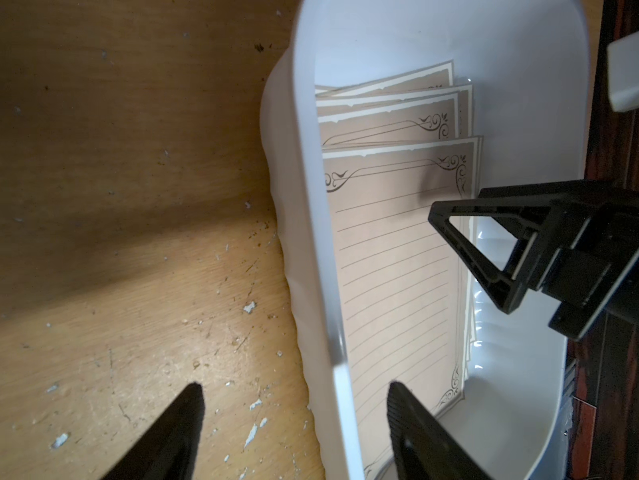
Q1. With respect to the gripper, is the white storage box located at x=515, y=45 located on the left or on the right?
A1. right

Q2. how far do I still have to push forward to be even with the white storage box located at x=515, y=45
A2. around 15.5 centimeters

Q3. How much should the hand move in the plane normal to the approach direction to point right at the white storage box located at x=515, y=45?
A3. 15.3 centimeters right, 11.8 centimeters up

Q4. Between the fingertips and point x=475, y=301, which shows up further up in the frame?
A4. point x=475, y=301

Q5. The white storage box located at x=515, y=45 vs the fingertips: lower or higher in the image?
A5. higher

